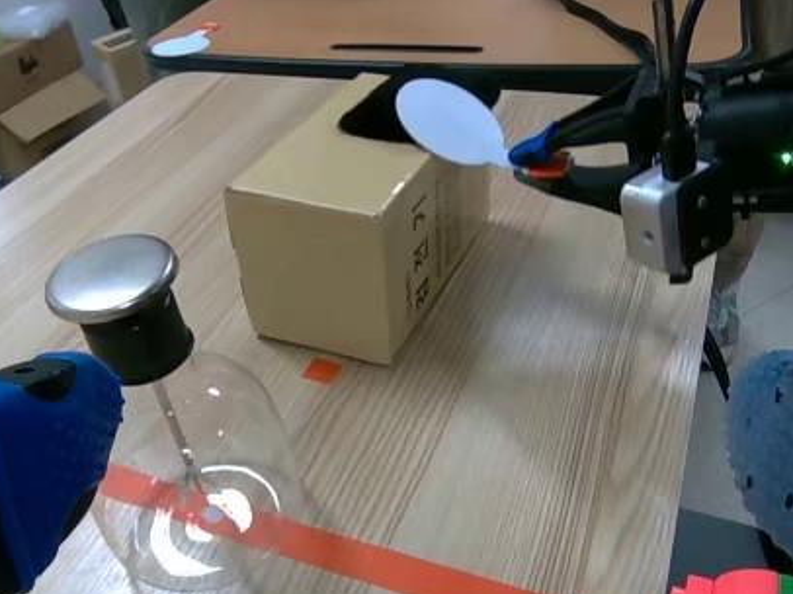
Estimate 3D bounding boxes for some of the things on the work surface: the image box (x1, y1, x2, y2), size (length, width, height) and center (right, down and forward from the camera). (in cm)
- clear glass jar: [92, 352, 301, 590]; [8.8, 3.4, 10.1]; [-8.3, 8.2, 32.5] cm

